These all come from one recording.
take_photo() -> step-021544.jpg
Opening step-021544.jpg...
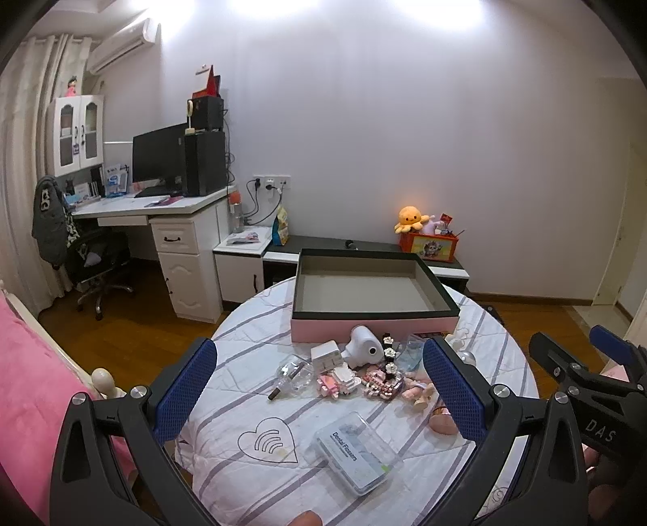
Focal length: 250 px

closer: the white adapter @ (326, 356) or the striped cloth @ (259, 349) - the white adapter
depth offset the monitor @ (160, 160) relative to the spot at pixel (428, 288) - 0.84 metres
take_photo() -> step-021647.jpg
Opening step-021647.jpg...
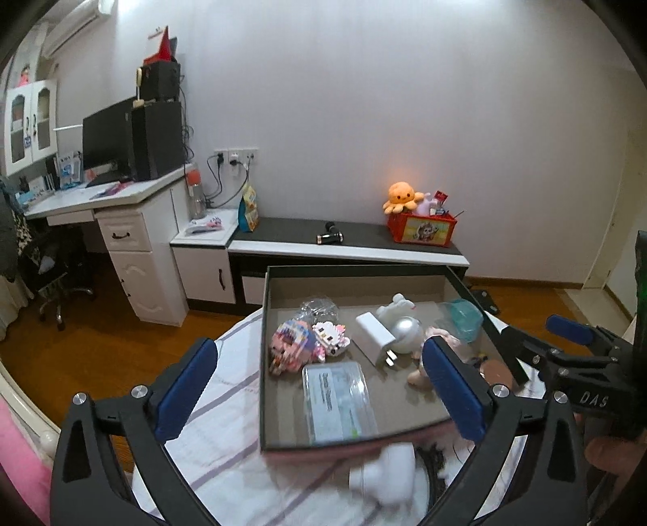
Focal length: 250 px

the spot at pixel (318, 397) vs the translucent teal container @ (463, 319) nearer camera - the spot at pixel (318, 397)
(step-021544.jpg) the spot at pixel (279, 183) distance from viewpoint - 1.52 metres
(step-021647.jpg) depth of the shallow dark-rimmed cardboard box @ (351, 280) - 0.36 metres
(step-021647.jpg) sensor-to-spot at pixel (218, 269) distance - 1.12 metres
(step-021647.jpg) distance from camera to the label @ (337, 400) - 0.20 metres
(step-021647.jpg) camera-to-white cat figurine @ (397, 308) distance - 0.28 metres
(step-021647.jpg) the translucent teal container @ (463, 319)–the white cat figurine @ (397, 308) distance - 0.10 metres
